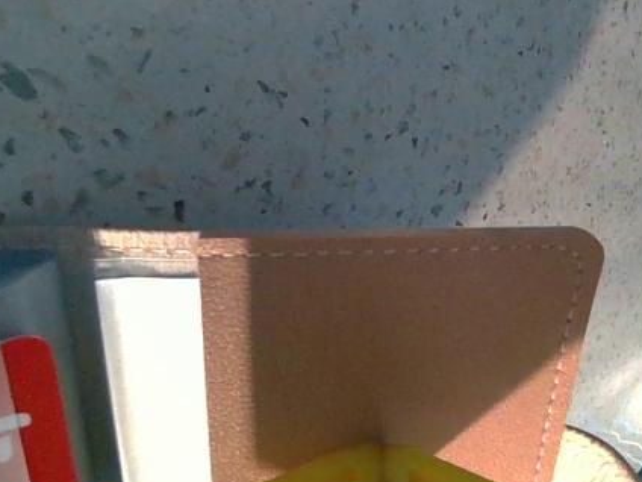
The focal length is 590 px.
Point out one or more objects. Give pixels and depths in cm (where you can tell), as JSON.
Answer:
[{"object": "clear pocket", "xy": [149, 399]}, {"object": "desk", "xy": [342, 50], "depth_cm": 11.3}, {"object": "red card", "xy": [40, 475], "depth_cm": 7.4}]

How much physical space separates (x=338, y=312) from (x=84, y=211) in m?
0.040

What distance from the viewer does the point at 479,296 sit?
3.30 inches

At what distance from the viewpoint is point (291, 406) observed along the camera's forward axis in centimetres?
8.5

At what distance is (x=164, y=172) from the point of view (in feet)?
0.311

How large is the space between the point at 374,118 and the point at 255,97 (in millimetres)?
31

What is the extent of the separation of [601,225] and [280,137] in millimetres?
171

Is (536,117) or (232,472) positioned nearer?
(232,472)

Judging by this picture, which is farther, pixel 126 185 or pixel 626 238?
pixel 626 238

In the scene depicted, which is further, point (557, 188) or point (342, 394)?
point (557, 188)

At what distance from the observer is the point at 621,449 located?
0.355m

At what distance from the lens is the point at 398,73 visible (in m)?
0.125

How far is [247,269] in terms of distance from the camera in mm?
78

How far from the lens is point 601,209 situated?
0.224 metres

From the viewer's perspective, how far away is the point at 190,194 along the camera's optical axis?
9.9 cm

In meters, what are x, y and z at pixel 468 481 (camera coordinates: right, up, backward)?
(0.019, -0.031, -0.074)

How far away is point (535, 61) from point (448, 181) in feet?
0.153

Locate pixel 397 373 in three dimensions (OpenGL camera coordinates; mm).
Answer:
(11, -20, -86)
